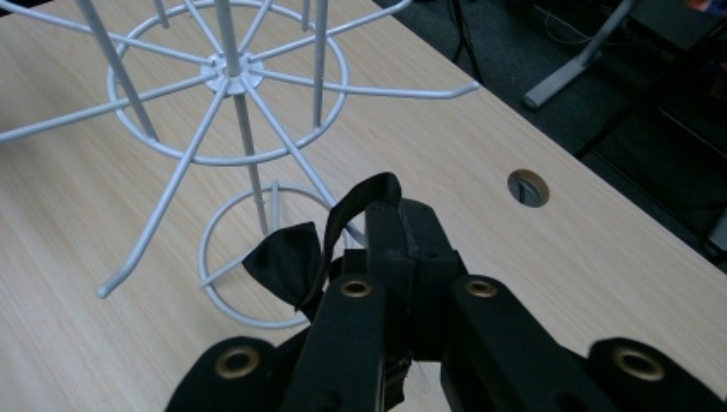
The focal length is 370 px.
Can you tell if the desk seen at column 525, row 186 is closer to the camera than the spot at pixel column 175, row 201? nope
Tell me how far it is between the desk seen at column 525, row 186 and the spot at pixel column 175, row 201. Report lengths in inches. approx. 14.7 inches
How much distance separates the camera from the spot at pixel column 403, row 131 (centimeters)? approx. 42.4 centimeters
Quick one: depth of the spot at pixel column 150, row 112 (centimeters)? approx. 38.7 centimeters
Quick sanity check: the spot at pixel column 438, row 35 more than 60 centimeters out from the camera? yep
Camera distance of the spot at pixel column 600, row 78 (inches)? approx. 58.5 inches
